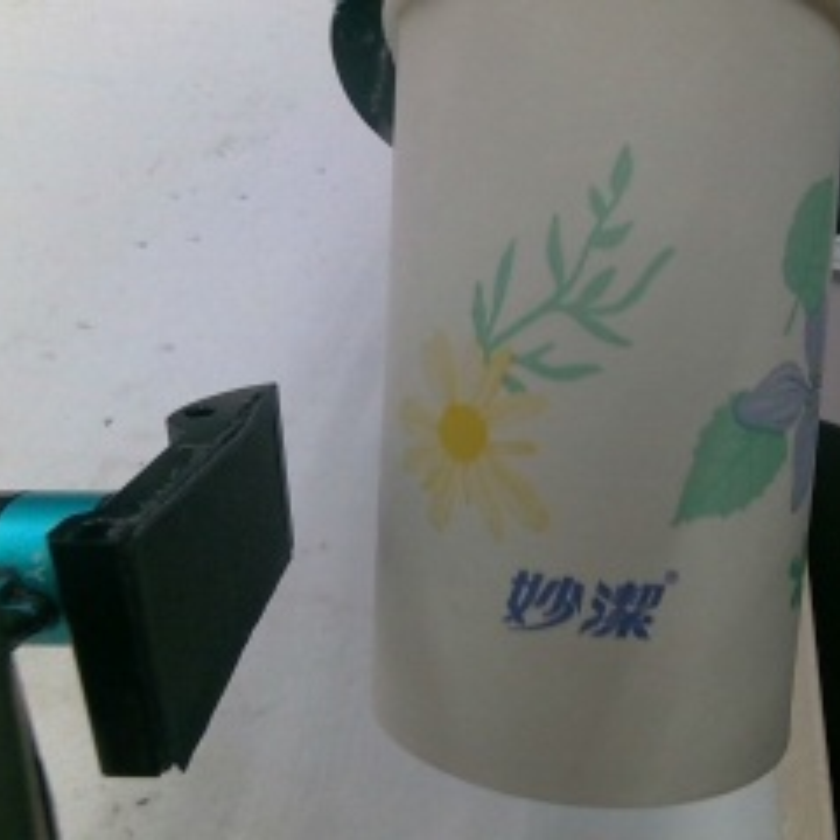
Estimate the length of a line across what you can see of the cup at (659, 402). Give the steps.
Actual size ≈ 5.2 cm
Opposite edges: (386, 397), (816, 405)
Apparent size = sqrt((816 - 386)^2 + (405 - 397)^2) = 430 px
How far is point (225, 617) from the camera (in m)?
0.090
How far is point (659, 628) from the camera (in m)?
0.083
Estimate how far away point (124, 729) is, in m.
0.075
